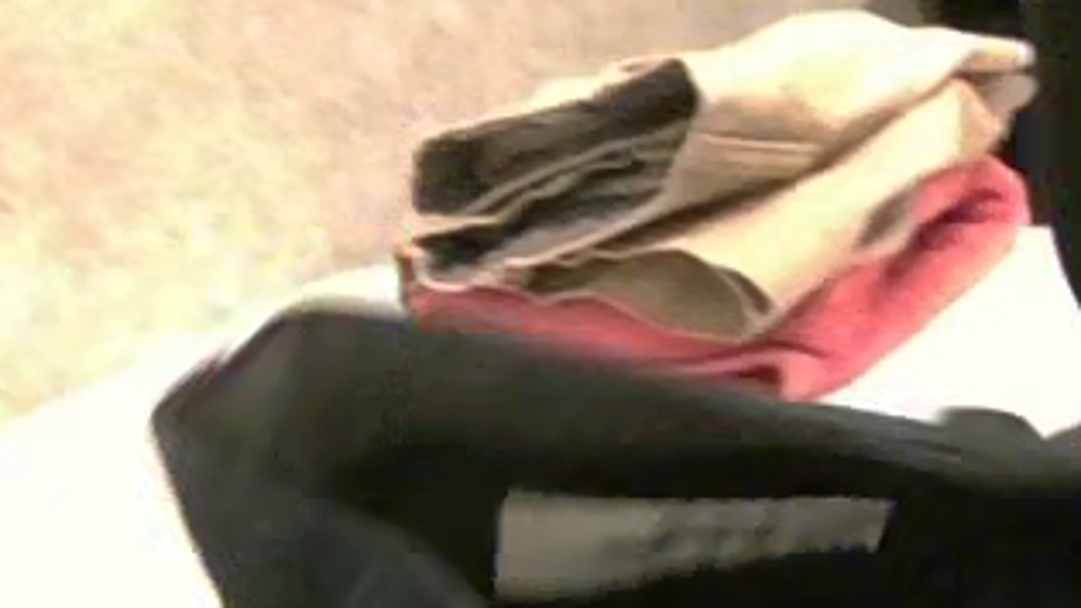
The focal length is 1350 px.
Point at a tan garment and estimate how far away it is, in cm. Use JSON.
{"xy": [609, 152], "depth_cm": 47.5}
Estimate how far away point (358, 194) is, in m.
0.927
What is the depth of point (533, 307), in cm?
52.9
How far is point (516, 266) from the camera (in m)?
0.513
